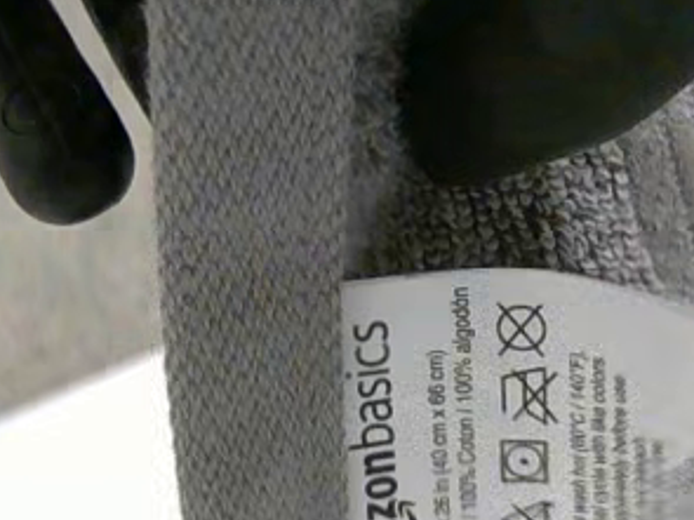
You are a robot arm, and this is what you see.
The point at column 22, row 302 has a depth from the camera of 24 inches.
Along the camera's viewing axis, the point at column 24, row 278 is 23 inches out.
The photo places the point at column 109, row 314 at a depth of 24 inches.
By my estimate, the point at column 147, row 492 is 19 inches from the camera.
From the lens, the point at column 99, row 234 is about 24 inches away.
